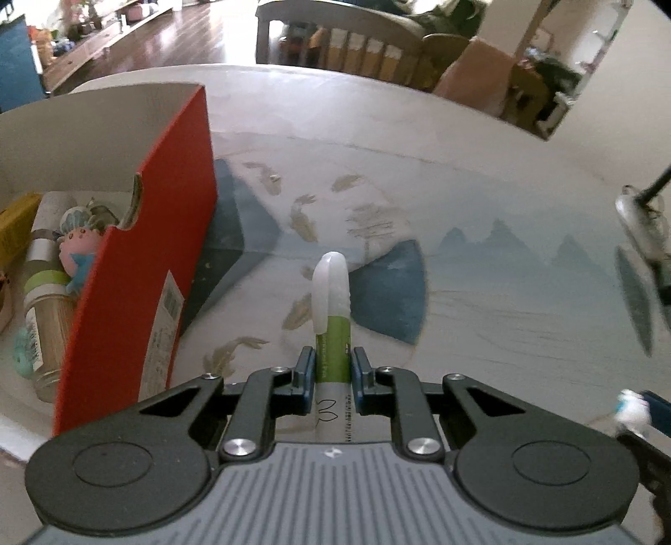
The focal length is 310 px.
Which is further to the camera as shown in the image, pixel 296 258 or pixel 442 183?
pixel 442 183

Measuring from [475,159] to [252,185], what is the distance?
0.910 ft

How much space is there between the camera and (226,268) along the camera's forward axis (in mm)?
222

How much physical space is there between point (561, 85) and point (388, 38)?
2.924 metres

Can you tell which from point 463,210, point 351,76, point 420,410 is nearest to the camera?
point 420,410

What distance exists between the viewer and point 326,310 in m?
0.159

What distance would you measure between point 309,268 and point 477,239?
168 millimetres

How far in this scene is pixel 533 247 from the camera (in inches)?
11.67

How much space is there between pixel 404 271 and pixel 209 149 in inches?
6.92

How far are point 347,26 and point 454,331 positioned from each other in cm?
83.0

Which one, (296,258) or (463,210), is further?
(463,210)

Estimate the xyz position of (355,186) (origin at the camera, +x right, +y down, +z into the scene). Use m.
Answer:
(0.022, -0.088, 0.285)

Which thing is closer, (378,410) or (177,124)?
(378,410)

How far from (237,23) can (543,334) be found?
143.20 inches

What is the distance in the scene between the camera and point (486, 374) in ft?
0.714

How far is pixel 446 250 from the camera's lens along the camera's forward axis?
10.54 inches

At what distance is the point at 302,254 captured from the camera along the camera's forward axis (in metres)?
0.240

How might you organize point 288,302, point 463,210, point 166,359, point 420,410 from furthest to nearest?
1. point 463,210
2. point 288,302
3. point 166,359
4. point 420,410

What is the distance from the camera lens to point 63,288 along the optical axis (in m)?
0.146

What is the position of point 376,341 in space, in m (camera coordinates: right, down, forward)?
(0.031, 0.043, 0.216)

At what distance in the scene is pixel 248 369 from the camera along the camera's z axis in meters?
0.192

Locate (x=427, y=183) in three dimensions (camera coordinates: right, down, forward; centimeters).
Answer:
(9.9, -10.0, 30.6)

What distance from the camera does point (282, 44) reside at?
1.875 meters
